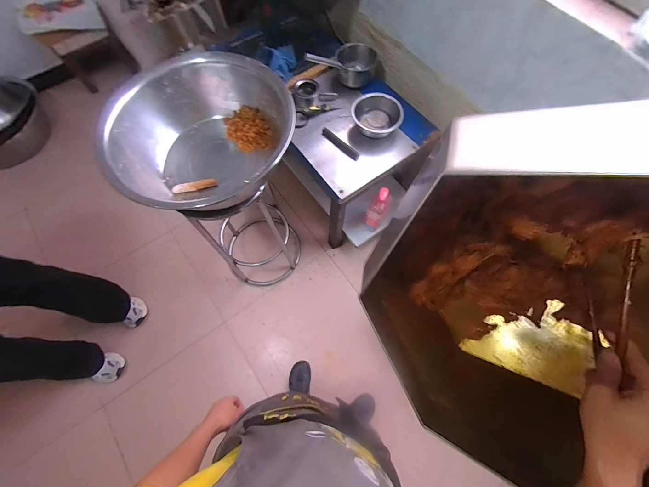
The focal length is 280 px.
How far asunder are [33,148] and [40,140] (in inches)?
2.20

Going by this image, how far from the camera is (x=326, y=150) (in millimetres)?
1070

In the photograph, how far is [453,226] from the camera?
560 mm

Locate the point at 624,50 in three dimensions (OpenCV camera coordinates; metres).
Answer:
(0.673, -0.432, 0.626)

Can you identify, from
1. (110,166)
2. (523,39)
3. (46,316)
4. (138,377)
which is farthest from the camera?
(138,377)

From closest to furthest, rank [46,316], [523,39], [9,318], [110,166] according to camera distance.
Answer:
1. [110,166]
2. [523,39]
3. [9,318]
4. [46,316]

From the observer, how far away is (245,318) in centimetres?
134.3

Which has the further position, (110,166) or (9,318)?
(9,318)

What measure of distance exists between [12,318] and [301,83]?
1414 mm

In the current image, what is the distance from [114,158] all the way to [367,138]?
2.690 feet

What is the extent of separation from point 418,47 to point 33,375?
1921 mm

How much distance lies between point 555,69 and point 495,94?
6.75 inches

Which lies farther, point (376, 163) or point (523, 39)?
point (376, 163)

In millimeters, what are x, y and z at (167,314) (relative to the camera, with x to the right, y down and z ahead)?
(-787, 357, 1405)

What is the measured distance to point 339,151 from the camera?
107.1 cm

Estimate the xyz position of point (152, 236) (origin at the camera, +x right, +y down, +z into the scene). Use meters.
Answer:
(-0.904, -0.035, 1.471)

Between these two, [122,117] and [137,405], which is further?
[137,405]

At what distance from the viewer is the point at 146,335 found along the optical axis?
4.565ft

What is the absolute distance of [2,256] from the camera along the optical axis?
2.876 ft

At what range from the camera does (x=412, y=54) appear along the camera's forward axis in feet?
3.611

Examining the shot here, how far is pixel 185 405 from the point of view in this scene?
4.566 feet

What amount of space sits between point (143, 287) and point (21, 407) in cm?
60.5

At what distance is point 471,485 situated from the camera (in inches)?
43.66
